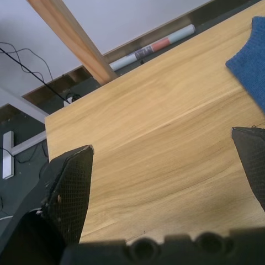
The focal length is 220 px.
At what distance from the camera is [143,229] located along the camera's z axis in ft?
0.72

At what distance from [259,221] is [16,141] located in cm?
132.8

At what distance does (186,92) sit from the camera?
27.0 cm

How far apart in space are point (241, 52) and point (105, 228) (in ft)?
0.85

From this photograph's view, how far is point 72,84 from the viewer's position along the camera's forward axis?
1.28 meters

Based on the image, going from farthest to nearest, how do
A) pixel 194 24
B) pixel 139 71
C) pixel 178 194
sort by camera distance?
pixel 194 24
pixel 139 71
pixel 178 194

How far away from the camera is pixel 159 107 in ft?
0.91

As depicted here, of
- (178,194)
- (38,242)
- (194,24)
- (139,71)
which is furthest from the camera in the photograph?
(194,24)

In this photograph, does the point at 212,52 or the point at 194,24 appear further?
the point at 194,24

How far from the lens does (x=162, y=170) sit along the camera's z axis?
9.43 inches

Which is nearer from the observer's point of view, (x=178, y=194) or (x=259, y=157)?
(x=259, y=157)

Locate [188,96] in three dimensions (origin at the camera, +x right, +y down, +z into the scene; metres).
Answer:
(0.070, -0.045, 0.267)

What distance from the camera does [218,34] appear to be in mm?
288

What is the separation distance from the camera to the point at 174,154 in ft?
0.79

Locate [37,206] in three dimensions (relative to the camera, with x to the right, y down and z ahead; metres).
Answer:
(-0.029, 0.023, 0.068)

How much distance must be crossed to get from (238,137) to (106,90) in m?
0.25

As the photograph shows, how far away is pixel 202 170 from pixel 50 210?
0.18 m

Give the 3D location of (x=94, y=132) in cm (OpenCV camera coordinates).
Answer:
(-5.2, 0.0, 30.4)

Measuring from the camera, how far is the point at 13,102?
959 mm

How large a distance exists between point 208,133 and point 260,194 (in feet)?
0.52

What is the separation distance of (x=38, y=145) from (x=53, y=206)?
1.25 meters

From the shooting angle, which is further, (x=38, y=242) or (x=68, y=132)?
(x=68, y=132)

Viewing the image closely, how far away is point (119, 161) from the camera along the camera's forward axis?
0.27 meters
